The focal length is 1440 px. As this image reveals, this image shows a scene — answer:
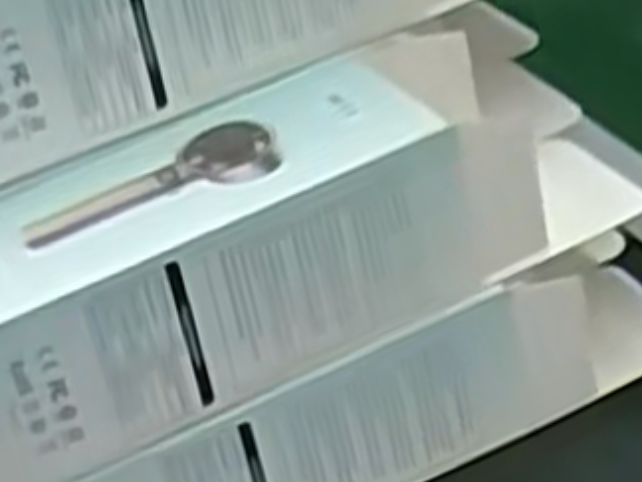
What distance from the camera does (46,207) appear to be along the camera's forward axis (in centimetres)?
40.6

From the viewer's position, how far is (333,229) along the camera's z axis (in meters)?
0.408

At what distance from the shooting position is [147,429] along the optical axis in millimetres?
404

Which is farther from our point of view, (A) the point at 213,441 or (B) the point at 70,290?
(A) the point at 213,441

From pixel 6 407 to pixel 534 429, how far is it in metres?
0.182

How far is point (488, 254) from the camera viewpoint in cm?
43.9

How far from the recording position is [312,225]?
40.4cm

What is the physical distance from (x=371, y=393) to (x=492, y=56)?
0.572 feet

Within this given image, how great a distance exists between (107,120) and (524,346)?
0.494 ft

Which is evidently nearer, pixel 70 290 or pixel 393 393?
pixel 70 290

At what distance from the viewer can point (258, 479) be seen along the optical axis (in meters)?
0.432

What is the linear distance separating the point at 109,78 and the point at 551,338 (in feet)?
0.539

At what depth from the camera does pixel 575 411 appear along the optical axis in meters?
0.480

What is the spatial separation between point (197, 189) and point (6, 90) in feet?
0.197

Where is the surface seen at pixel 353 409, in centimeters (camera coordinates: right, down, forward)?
(1.0, 5.1, 43.7)

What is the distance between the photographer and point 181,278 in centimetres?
39.0

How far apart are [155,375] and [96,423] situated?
0.021m

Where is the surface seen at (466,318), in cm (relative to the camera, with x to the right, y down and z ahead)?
(4.5, 2.4, 44.5)

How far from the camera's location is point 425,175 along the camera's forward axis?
1.370ft

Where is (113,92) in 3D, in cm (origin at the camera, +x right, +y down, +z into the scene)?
(-5.9, -4.3, 41.4)

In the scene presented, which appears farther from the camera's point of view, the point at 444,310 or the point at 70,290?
the point at 444,310
